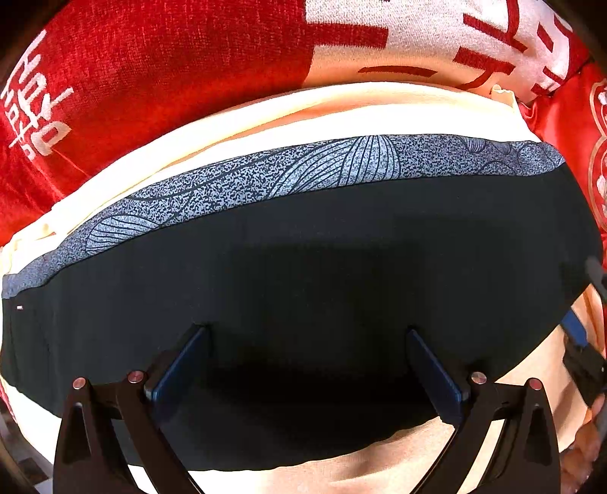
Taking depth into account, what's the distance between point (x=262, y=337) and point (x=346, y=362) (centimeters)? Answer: 4.4
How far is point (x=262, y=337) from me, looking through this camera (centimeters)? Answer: 11.3
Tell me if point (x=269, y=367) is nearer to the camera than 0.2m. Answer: yes
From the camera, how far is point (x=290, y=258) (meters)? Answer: 0.120
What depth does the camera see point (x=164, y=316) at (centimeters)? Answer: 11.9
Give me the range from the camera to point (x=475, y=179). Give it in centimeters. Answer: 12.8
